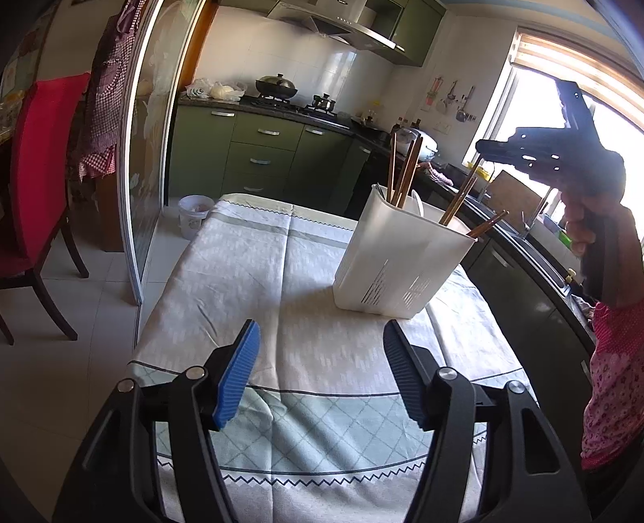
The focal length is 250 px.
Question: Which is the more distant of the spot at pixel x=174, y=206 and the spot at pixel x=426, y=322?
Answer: the spot at pixel x=174, y=206

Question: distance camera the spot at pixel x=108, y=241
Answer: 1.028m

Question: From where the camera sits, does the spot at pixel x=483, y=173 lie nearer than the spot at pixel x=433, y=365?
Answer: no

